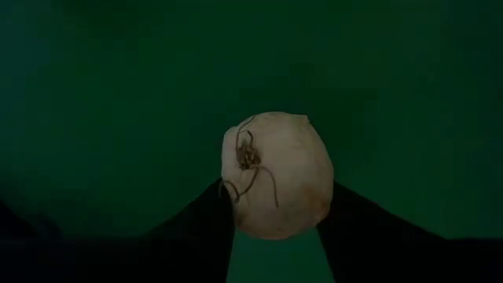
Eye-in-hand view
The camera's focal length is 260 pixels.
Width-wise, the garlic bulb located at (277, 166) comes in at 3.6 cm.
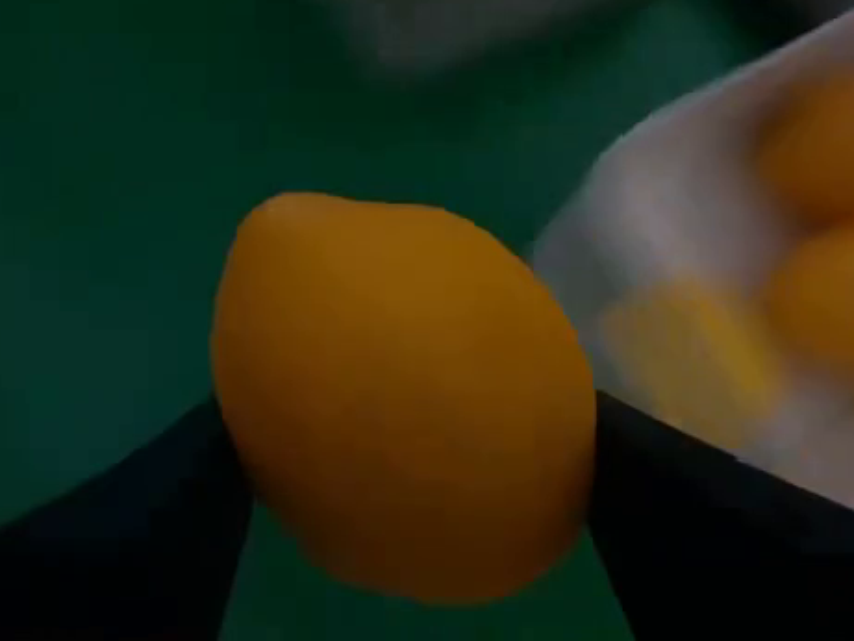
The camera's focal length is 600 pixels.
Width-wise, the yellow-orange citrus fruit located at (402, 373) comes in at 5.8 cm.
